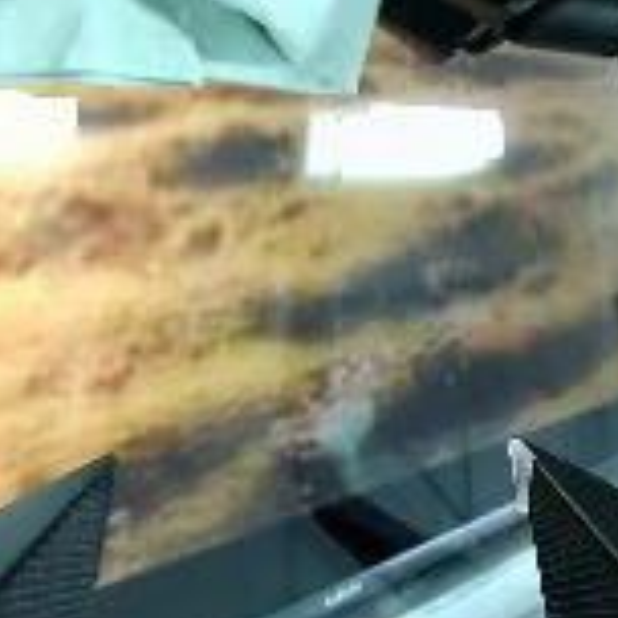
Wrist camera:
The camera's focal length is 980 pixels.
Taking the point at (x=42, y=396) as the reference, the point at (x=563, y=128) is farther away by 11 inches.
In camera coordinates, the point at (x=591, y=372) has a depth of 27 inches.
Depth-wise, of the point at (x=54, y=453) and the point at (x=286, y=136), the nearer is the point at (x=54, y=453).
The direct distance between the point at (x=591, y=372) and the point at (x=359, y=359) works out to 10 inches.
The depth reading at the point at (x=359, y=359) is 20 inches.
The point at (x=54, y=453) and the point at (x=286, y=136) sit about 8 inches from each other.
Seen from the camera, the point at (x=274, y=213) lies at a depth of 19 inches.
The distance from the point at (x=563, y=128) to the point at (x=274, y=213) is 11 inches.
